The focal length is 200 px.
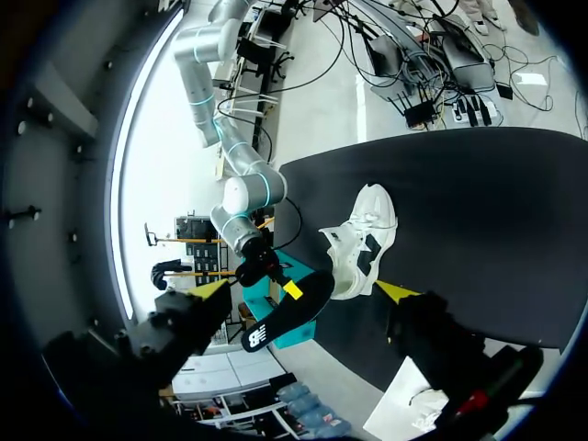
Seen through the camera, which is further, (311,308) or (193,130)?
(193,130)

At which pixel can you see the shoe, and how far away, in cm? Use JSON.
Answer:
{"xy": [363, 243], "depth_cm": 39.3}

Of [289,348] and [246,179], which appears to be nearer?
[246,179]

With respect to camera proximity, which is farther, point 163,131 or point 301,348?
point 163,131

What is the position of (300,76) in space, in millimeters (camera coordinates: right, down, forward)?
(33, -1921, 2175)

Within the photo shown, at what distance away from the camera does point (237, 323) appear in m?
3.393

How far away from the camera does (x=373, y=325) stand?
1.423ft

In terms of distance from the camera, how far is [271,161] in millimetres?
2869

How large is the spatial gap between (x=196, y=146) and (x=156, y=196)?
1053 millimetres

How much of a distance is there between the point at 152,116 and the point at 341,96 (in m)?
3.001

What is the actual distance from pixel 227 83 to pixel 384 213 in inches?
129.46

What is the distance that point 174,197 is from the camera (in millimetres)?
2670

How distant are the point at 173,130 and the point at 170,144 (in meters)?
0.262

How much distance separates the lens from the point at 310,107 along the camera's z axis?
2013 millimetres

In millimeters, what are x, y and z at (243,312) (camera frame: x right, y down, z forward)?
(-1013, 1770, 3116)

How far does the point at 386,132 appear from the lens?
1201 mm

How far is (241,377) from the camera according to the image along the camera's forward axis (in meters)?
2.111

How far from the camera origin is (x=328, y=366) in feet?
5.376
